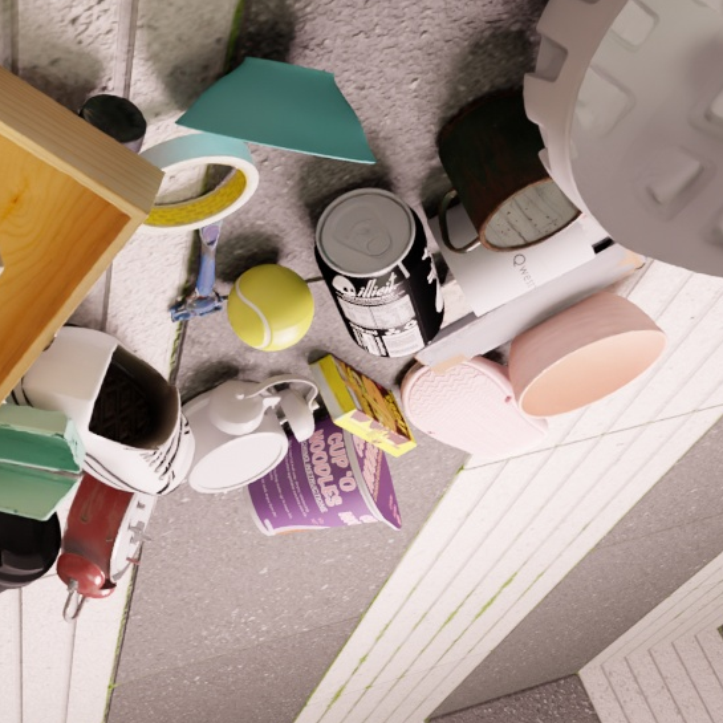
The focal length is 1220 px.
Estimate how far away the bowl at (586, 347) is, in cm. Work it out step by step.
Edge pixels: (514, 396), (654, 320)
Physical size parallel to the image plane ≈ 14.8 cm
Apparent size = √((654 - 514)² + (396 - 320)²) = 159 px
Distance from the camera = focal length · physical size / apparent size = 1220 · 14.8 / 159 = 113.6 cm
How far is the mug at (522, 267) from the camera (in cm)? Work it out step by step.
Edge pixels: (429, 233), (605, 233)
Physical size parallel to the image plane ≈ 13.5 cm
Apparent size = 605 - 429 = 176 px
Distance from the camera = focal length · physical size / apparent size = 1220 · 13.5 / 176 = 93.6 cm
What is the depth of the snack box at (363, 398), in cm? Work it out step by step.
Edge pixels: (313, 375), (415, 441)
Physical size parallel to the image plane ≈ 11.3 cm
Apparent size = √((415 - 313)² + (441 - 375)²) = 121 px
Distance from the camera = focal length · physical size / apparent size = 1220 · 11.3 / 121 = 113.9 cm
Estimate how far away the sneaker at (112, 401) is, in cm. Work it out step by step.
Edge pixels: (38, 356), (187, 474)
Physical size parallel to the image plane ≈ 14.5 cm
Apparent size = √((187 - 38)² + (474 - 356)²) = 190 px
Distance from the camera = focal length · physical size / apparent size = 1220 · 14.5 / 190 = 93.1 cm
